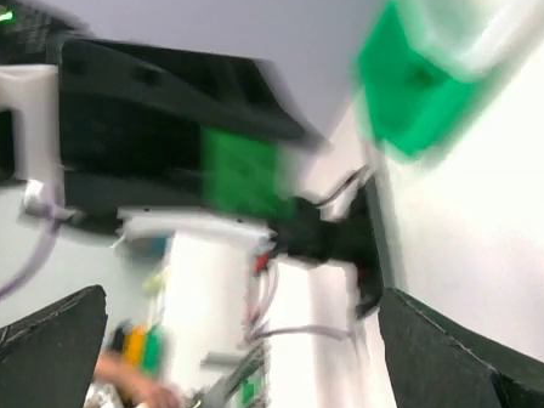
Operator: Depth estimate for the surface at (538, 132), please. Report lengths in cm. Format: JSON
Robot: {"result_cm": 42.1}
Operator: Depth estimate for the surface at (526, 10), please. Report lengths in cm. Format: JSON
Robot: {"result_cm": 43.8}
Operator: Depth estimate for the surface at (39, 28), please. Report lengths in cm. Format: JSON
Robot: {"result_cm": 28.1}
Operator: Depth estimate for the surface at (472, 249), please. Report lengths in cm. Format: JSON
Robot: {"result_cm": 47.1}
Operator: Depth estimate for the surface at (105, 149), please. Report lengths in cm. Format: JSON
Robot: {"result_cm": 24.5}
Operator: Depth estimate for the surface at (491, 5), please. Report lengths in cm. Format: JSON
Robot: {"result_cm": 51.9}
